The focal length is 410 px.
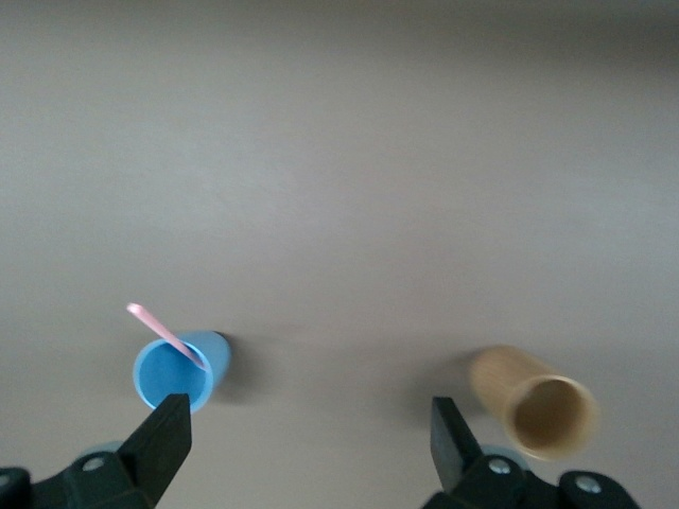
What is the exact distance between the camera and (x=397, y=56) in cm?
50.1

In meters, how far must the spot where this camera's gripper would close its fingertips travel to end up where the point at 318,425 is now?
0.38

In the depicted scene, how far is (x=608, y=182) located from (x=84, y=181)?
2.141 feet

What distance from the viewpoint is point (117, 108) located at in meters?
0.52

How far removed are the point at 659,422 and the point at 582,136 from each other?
0.36m

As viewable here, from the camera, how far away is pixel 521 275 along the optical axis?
500 mm

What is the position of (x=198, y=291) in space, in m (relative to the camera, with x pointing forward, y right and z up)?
(0.517, -0.181, -0.044)

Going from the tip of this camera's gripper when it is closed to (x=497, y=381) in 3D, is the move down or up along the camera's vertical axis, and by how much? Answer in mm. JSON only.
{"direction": "down", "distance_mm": 73}

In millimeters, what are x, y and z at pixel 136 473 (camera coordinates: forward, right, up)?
(112, -57, -60)

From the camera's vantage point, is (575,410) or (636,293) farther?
(636,293)

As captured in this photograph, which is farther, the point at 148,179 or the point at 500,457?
the point at 148,179

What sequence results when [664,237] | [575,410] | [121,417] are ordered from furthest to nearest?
[121,417] > [664,237] > [575,410]

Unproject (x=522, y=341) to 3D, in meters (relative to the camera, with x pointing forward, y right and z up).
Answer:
(0.501, 0.221, -0.105)

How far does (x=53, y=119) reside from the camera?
52.0 centimetres

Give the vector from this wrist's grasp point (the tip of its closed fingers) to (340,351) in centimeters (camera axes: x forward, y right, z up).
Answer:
(34.8, 0.8, -5.9)

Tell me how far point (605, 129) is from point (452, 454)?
1.689ft

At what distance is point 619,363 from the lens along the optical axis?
498mm

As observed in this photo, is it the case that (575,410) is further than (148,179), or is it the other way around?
(148,179)

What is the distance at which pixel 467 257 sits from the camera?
50.2cm

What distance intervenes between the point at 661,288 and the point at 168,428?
1.882 ft

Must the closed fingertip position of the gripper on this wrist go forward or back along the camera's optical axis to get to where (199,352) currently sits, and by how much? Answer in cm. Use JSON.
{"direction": "forward", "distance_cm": 25.7}

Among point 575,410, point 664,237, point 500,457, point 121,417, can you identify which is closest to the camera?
point 500,457

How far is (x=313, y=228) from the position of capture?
1.672 feet

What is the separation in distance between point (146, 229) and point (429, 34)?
426mm

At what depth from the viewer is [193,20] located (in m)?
0.51

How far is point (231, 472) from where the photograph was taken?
0.52 metres

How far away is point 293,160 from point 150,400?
1.024ft
